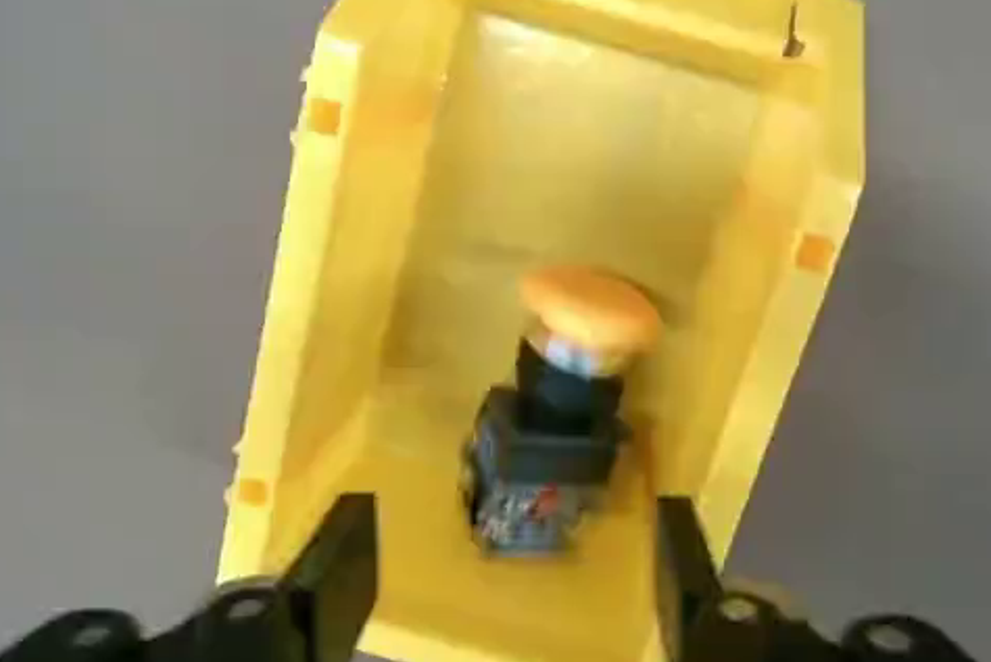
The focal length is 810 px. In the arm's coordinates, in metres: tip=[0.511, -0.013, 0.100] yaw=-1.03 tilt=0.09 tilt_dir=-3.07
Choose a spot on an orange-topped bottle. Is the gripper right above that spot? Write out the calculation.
Orange-topped bottle: at (562, 393)
Spot straight below the gripper: (545, 400)
Offset right in the image ≈ 0.005 m
Offset up in the image ≈ 0.002 m
Image right, in the arm's axes = (cos(yaw), sin(yaw)) = (cos(-1.03), sin(-1.03)) = (0.515, -0.857)
Image up, in the arm's axes = (-sin(yaw), cos(yaw)) = (0.857, 0.515)
Move = offset right × image right + offset up × image up = 0.005 × (0.515, -0.857) + 0.002 × (0.857, 0.515) = (0.004, -0.003) m
Target = tip + move = (0.511, -0.013) + (0.004, -0.003) = (0.515, -0.016) m
Distance to move = √(0.004² + (-0.003)²) = 0.005 m
Lined up (within 0.02 m)? 0.005 < 0.02, so yes
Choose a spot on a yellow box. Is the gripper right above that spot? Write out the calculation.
Yellow box: at (382, 132)
Spot straight below the gripper: (545, 400)
Offset right in the image ≈ -0.036 m
Offset up in the image ≈ 0.074 m
Image right, in the arm's axes = (cos(yaw), sin(yaw)) = (cos(-1.03), sin(-1.03)) = (0.515, -0.857)
Image up, in the arm's axes = (-sin(yaw), cos(yaw)) = (0.857, 0.515)
Move = offset right × image right + offset up × image up = -0.036 × (0.515, -0.857) + 0.074 × (0.857, 0.515) = (0.045, 0.069) m
Target = tip + move = (0.511, -0.013) + (0.045, 0.069) = (0.556, 0.056) m
Distance to move = √(0.045² + 0.069²) = 0.082 m
Lined up (within 0.02 m)? 0.082 ≥ 0.02, so no
